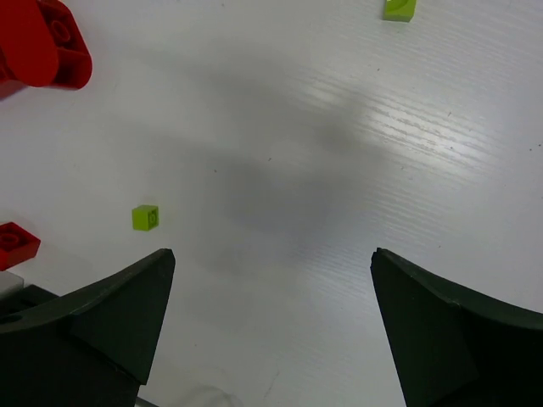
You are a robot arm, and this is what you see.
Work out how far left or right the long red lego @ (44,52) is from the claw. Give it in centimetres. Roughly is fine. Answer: left: 14
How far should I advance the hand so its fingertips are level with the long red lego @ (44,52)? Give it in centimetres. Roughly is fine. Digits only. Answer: 13
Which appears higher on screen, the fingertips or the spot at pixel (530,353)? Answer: the fingertips
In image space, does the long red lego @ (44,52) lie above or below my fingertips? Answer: above
